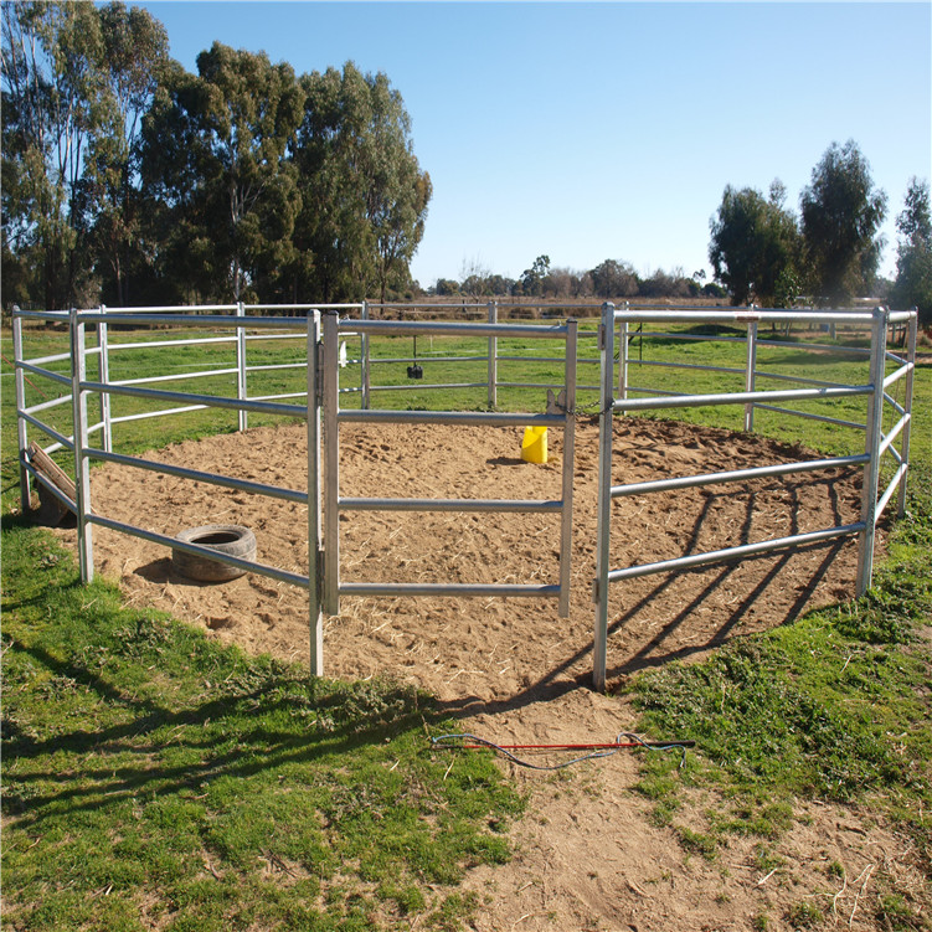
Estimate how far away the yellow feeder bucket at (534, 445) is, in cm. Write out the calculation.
Opposite edges: (534, 426), (534, 463)
Actual size ≈ 33.6 cm
Size in pixels = 463 − 426 = 37 px
Focal length ≈ 810 px
Distance from the camera = focal length × actual size ÷ size in pixels = 810 × 33.6 ÷ 37 = 735.6 cm
